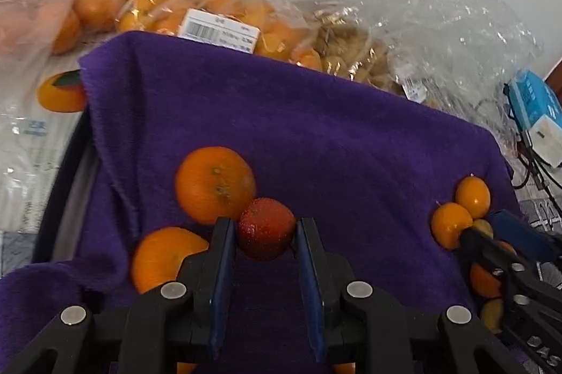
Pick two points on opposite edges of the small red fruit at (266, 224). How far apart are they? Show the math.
Real span ≈ 2.3 cm
Edges: (257, 260), (273, 200)
Apparent span = √((273 - 257)² + (260 - 200)²) = 62 px
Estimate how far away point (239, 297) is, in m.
0.151
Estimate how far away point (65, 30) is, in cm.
19.7
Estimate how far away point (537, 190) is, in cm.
30.2
